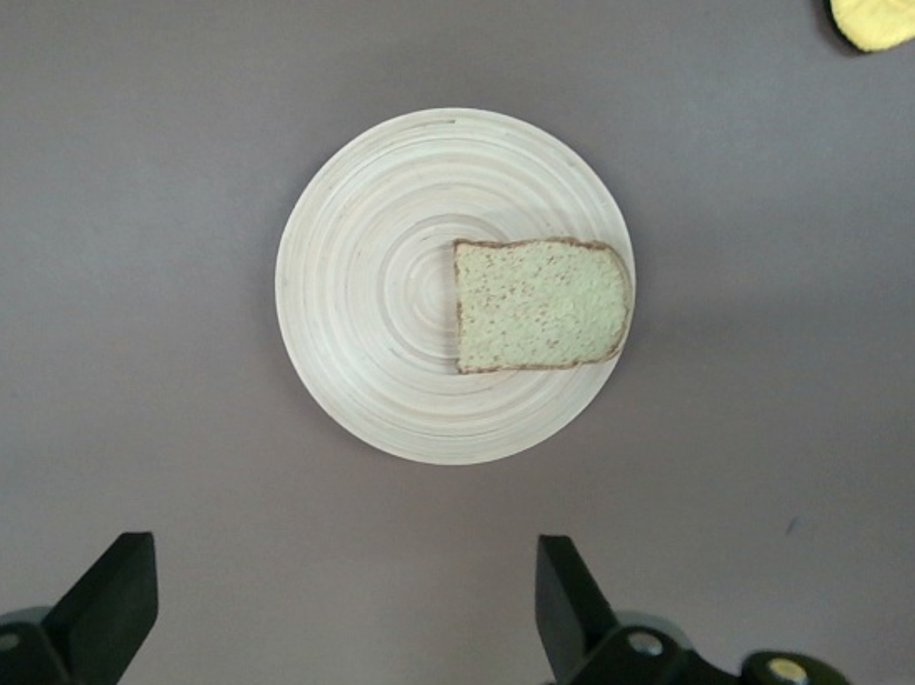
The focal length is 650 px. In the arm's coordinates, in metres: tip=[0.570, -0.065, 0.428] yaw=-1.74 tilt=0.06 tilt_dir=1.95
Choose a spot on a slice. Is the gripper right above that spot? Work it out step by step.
Slice: at (545, 304)
Where the gripper would land: (399, 342)
Offset right in the image ~ 0.125 m
Offset up in the image ~ 0.036 m
Image right, in the arm's axes = (cos(yaw), sin(yaw)) = (cos(-1.74), sin(-1.74)) = (-0.168, -0.986)
Image up, in the arm's axes = (-sin(yaw), cos(yaw)) = (0.986, -0.168)
Move = offset right * image right + offset up * image up = 0.125 * (-0.168, -0.986) + 0.036 * (0.986, -0.168) = (0.014, -0.129) m
New position = tip + move = (0.570, -0.065) + (0.014, -0.129) = (0.584, -0.194) m
Length of the move = sqrt(0.014**2 + (-0.129)**2) = 0.130 m
Lined up (within 0.02 m)? 0.130 >= 0.02, so no
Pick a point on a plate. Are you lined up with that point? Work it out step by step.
Plate: at (432, 179)
Where the gripper would land: (399, 342)
Offset right in the image ~ 0.031 m
Offset up in the image ~ 0.142 m
Image right, in the arm's axes = (cos(yaw), sin(yaw)) = (cos(-1.74), sin(-1.74)) = (-0.168, -0.986)
Image up, in the arm's axes = (-sin(yaw), cos(yaw)) = (0.986, -0.168)
Move = offset right * image right + offset up * image up = 0.031 * (-0.168, -0.986) + 0.142 * (0.986, -0.168) = (0.135, -0.054) m
New position = tip + move = (0.570, -0.065) + (0.135, -0.054) = (0.705, -0.119) m
Length of the move = sqrt(0.135**2 + (-0.054)**2) = 0.145 m
Lined up (within 0.02 m)? 0.145 >= 0.02, so no
